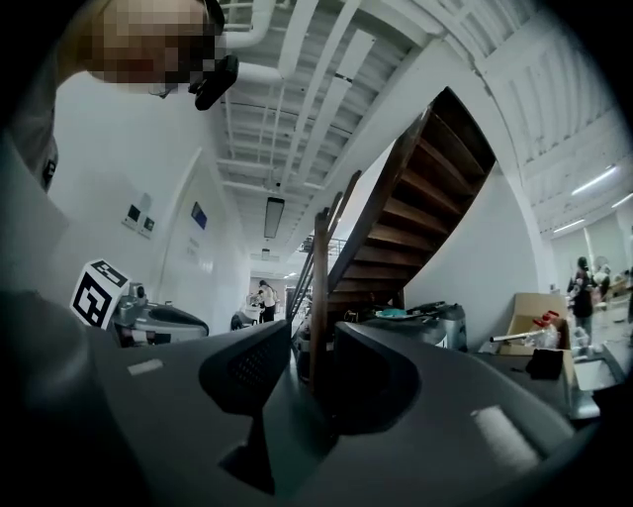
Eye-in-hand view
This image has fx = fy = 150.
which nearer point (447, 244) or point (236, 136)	point (236, 136)
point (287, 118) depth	0.97m
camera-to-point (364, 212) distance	1.27m
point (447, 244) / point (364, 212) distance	1.27m
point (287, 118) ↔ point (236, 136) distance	0.50m
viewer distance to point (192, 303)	1.01m
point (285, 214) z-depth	2.56m
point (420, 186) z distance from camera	1.04m
